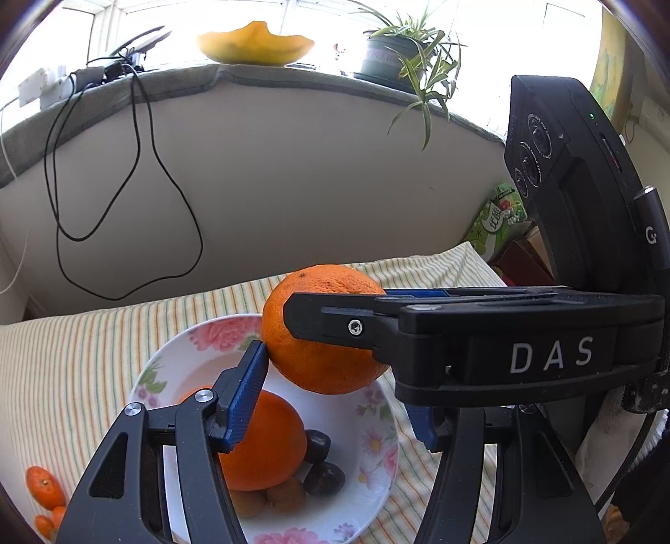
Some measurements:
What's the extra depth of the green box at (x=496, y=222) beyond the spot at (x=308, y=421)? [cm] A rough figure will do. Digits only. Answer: 46
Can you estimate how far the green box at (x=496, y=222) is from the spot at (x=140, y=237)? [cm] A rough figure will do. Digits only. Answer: 83
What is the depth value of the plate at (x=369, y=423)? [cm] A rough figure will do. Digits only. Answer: 15
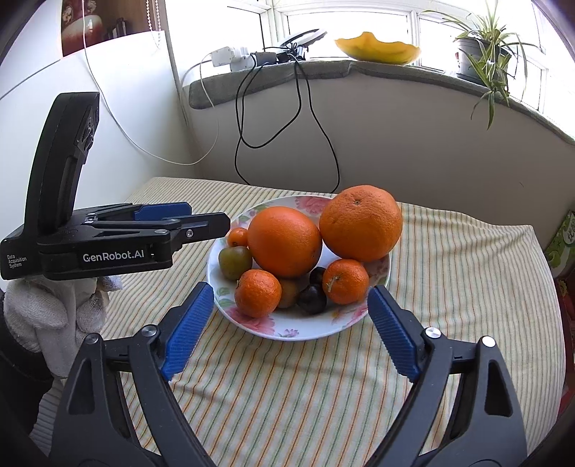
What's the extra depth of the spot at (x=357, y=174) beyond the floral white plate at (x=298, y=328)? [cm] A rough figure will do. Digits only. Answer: 32
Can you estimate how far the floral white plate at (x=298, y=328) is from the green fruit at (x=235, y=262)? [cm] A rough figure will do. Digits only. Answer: 8
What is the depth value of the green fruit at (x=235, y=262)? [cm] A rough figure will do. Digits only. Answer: 19
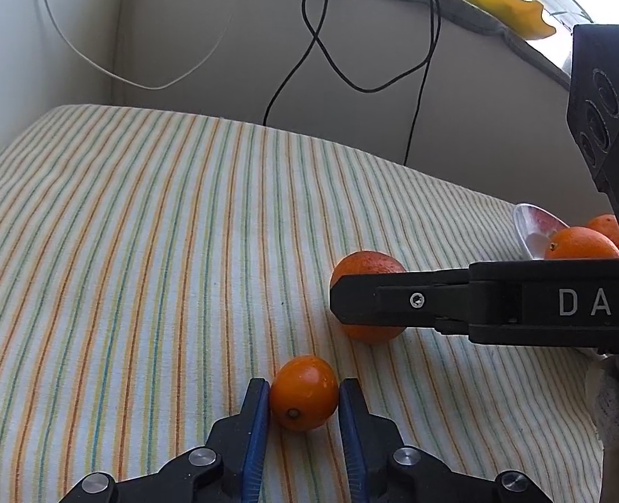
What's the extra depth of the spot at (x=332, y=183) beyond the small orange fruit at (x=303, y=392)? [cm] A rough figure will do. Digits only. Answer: 13
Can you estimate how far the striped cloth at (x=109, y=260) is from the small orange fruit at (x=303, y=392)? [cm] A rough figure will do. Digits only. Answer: 10
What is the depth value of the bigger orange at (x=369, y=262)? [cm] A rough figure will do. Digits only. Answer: 14
